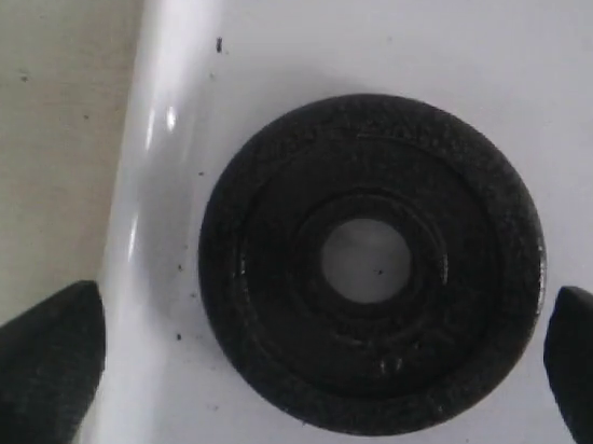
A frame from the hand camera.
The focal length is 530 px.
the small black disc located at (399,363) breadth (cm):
9
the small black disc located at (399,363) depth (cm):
14
